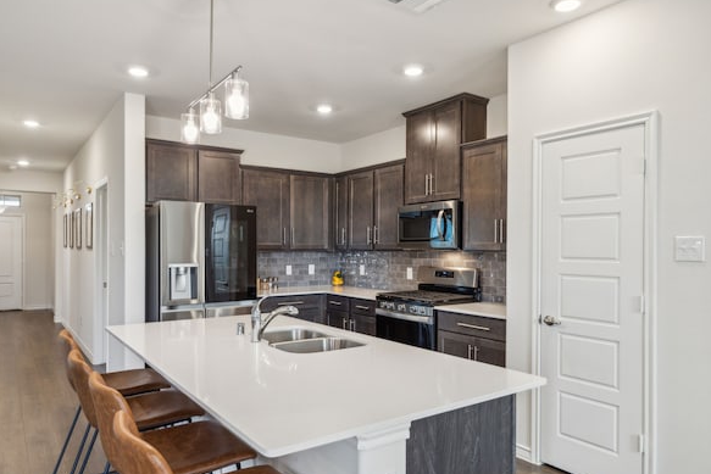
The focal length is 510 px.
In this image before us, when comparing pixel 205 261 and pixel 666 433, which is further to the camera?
pixel 205 261

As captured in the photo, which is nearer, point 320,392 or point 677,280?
point 320,392

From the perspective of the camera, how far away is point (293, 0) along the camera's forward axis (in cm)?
262

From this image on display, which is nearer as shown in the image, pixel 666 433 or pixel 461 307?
pixel 666 433

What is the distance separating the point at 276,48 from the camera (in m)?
3.24

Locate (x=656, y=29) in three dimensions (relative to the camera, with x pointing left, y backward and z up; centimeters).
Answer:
(-147, -252, 101)

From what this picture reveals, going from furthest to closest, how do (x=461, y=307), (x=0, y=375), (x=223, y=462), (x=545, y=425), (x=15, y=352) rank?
1. (x=15, y=352)
2. (x=0, y=375)
3. (x=461, y=307)
4. (x=545, y=425)
5. (x=223, y=462)

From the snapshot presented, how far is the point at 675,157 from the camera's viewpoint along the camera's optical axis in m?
2.45

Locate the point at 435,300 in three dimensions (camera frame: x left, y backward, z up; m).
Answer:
(-0.63, -3.96, -0.50)

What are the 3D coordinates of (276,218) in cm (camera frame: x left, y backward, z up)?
(84, -538, 19)

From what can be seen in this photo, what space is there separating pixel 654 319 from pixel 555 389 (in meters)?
0.71

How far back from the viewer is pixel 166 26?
9.54 ft

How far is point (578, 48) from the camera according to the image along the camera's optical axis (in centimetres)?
284

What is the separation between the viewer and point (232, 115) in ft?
7.96

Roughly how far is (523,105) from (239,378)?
2.34 metres

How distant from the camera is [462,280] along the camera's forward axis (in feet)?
14.5

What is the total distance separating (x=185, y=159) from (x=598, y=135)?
3.41 metres

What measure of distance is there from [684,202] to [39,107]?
5.05m

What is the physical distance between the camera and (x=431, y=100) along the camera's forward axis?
14.2ft

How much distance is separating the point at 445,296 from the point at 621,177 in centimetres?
190

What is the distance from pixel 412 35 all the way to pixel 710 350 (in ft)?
7.38

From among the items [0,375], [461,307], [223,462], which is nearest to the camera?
[223,462]

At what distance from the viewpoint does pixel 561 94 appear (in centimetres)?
292
